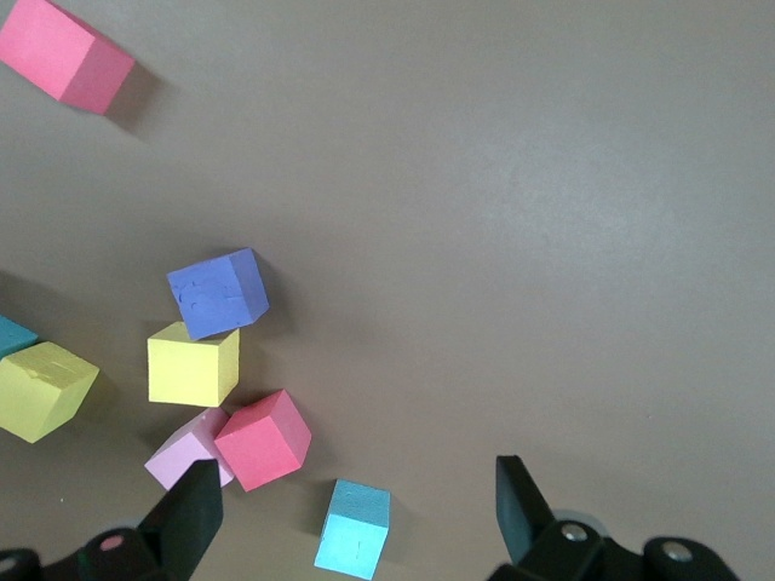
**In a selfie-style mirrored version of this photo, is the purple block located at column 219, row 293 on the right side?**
Yes.

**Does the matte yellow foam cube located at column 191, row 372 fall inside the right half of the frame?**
No.

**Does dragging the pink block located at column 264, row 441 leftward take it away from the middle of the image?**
Yes.

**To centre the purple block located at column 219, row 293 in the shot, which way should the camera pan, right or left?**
Left.

